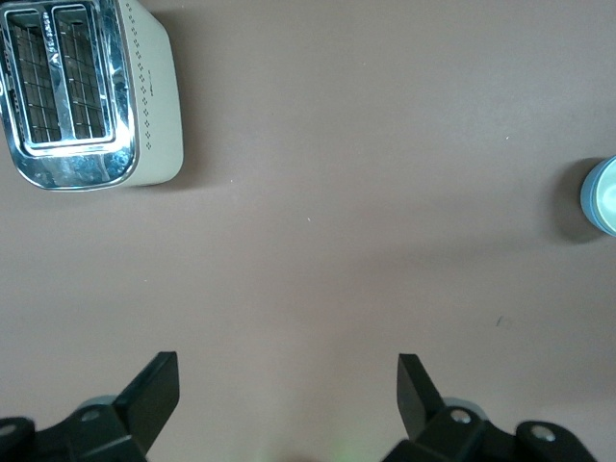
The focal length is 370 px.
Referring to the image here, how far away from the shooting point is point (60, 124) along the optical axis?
43.2cm

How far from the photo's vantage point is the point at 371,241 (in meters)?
0.618

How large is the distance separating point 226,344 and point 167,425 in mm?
198

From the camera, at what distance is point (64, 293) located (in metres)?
0.638

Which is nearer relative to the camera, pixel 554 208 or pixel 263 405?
pixel 554 208

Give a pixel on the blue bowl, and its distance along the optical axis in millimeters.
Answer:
(589,197), 554 millimeters

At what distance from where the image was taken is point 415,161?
59.6 centimetres

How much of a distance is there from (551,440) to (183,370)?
661mm

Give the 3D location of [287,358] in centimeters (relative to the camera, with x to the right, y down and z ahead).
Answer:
(-4.2, 21.6, 65.3)

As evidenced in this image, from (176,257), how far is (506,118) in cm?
58.0

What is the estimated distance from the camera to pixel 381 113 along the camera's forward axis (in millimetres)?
584

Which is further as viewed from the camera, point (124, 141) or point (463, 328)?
point (463, 328)

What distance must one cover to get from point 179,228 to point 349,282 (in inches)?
11.73

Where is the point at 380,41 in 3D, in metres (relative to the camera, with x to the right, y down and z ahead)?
(0.106, -0.296, 0.567)

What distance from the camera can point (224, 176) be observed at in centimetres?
60.3

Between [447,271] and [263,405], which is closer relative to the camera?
[447,271]

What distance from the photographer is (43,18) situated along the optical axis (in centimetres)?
41.0

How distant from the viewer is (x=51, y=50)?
417mm
